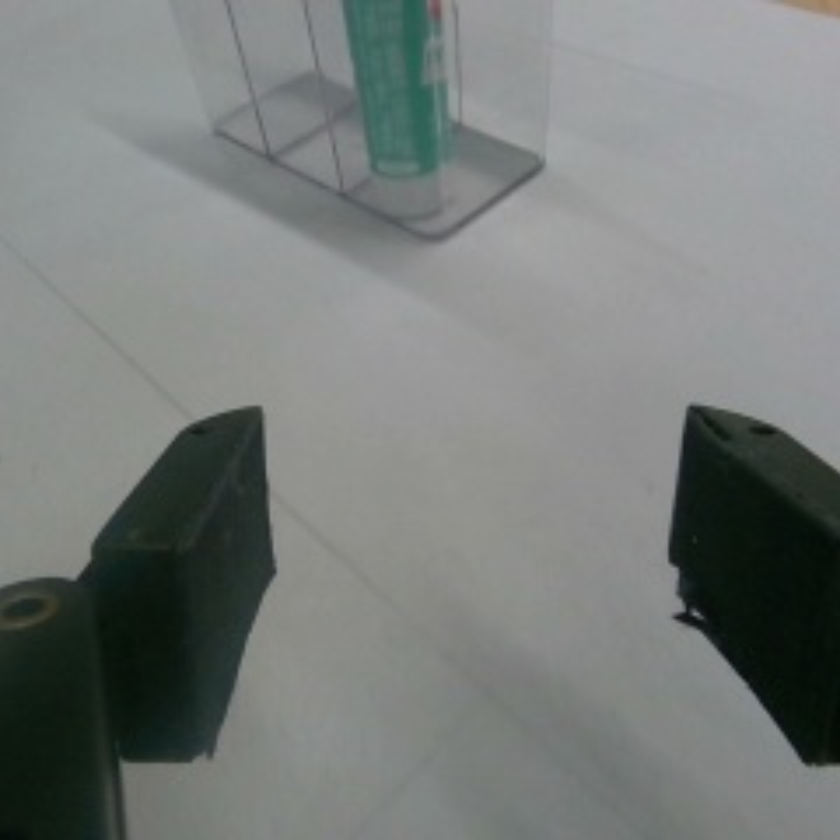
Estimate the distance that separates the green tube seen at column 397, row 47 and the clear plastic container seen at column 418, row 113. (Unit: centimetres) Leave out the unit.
2.0
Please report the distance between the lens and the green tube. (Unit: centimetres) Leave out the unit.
19.7
